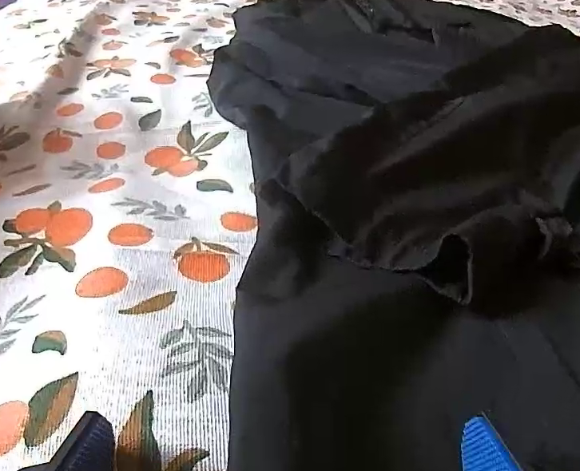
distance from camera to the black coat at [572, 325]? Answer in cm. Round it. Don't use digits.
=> seventeen centimetres
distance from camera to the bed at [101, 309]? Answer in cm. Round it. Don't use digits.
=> sixteen centimetres
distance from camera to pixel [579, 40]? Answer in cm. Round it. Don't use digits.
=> forty-seven centimetres
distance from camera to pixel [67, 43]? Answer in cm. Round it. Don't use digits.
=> forty-two centimetres
